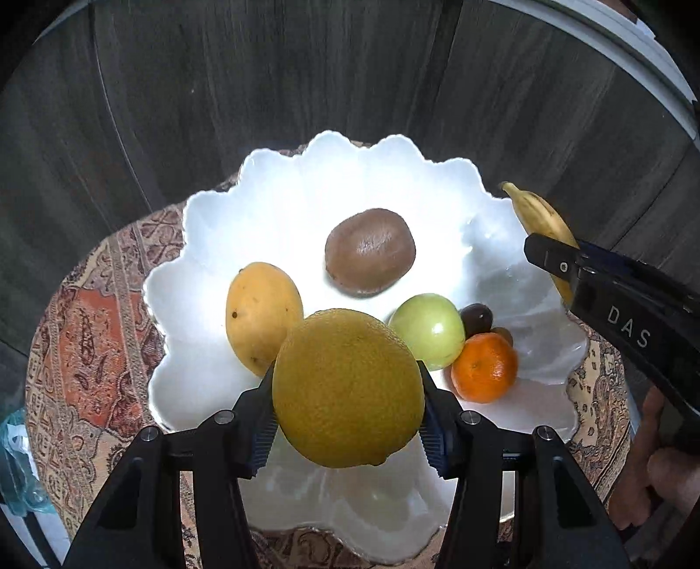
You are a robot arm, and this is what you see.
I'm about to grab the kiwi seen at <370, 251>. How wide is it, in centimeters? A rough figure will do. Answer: 6
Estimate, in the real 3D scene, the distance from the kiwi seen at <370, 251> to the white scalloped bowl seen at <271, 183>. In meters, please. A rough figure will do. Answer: 0.09
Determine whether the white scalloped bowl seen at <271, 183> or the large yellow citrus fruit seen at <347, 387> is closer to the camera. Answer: large yellow citrus fruit
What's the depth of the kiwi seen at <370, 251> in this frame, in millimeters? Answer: 163
